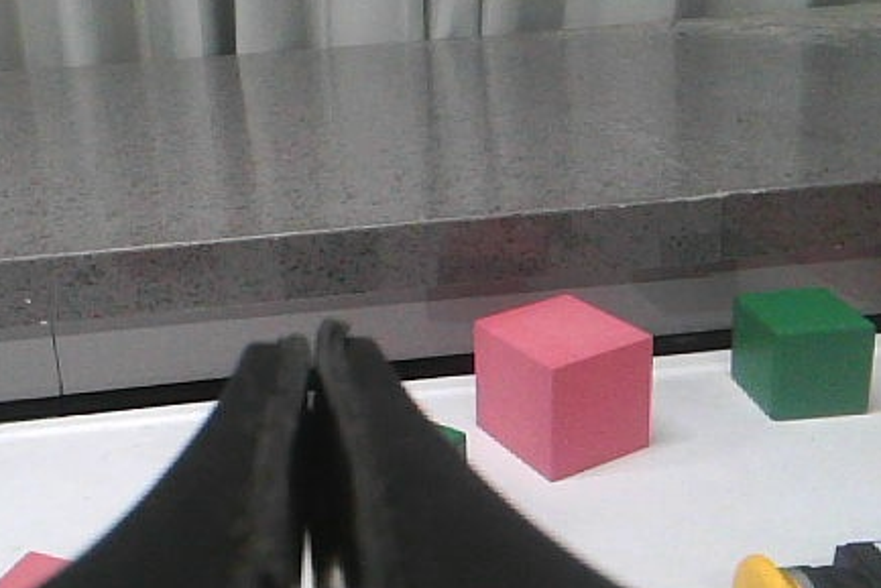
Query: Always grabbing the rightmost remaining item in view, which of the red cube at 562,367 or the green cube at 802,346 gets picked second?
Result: The red cube.
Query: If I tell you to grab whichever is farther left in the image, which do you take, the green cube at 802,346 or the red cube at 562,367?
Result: The red cube.
